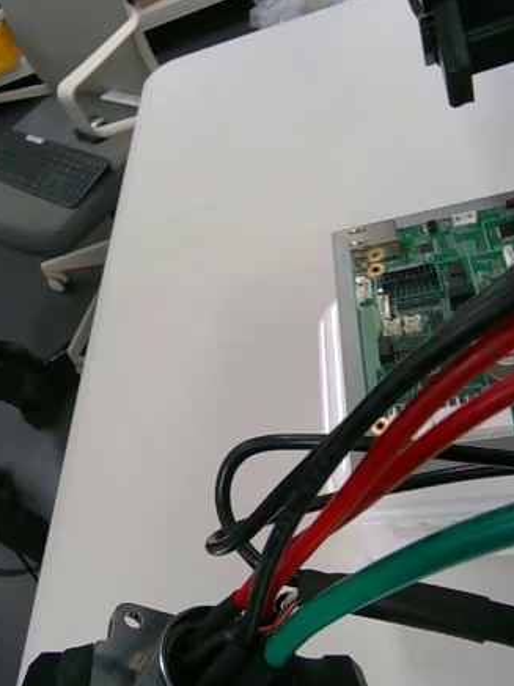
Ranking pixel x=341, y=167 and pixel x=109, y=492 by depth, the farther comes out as pixel x=341, y=167.
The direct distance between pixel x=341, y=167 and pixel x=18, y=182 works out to 35.9 inches.
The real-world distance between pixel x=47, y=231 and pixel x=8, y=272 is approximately 36.8 inches.
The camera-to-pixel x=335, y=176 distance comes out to 25.7 inches.
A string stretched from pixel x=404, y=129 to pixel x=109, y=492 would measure 18.5 inches.
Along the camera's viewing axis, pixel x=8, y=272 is 79.3 inches out.
